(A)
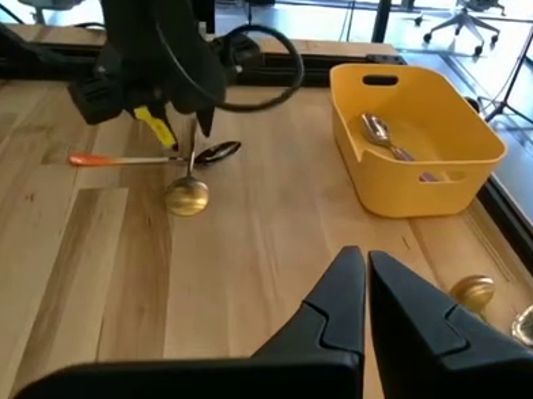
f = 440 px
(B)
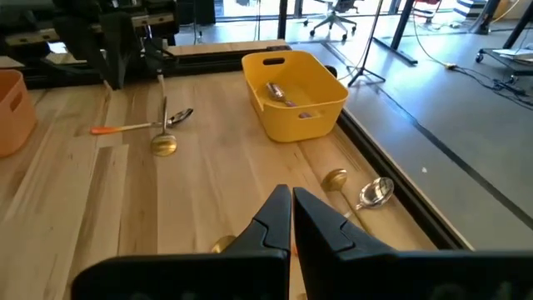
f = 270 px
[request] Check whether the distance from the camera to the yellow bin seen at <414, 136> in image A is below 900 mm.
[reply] yep
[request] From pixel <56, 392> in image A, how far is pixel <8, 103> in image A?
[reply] 599 mm
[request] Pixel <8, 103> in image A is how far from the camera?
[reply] 553 mm
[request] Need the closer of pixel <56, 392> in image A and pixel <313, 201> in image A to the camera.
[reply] pixel <56, 392> in image A
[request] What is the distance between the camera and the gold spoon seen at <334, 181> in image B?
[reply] 376 mm
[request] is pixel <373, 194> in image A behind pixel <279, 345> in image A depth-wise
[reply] yep
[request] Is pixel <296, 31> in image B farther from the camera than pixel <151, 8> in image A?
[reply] yep
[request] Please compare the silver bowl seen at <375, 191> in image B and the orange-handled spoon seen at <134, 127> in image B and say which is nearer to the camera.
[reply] the silver bowl
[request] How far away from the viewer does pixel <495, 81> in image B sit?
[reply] 2582 mm
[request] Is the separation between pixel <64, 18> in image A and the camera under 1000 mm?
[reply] nope
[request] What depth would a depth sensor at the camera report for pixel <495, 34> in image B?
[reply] 3634 mm
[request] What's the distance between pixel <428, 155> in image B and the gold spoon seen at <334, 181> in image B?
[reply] 1691 mm
